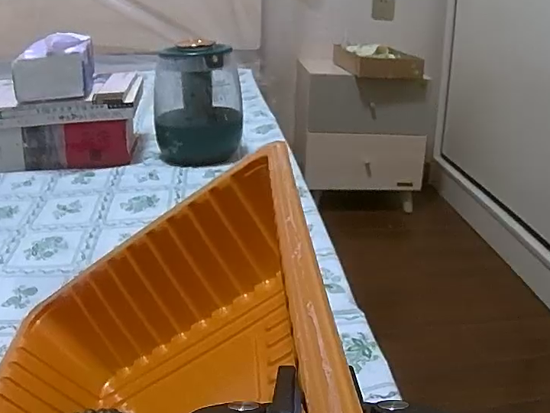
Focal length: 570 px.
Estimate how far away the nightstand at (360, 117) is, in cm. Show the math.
True size ≈ 38.0 cm
Edge pixels: (349, 189), (367, 78)
Apparent size = √((367 − 349)² + (189 − 78)²) = 112 px
Depth = focal length × true size / apparent size = 570 × 38.0 / 112 = 193.4 cm
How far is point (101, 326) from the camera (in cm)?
35.4
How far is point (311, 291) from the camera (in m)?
0.151
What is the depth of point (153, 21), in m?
1.801
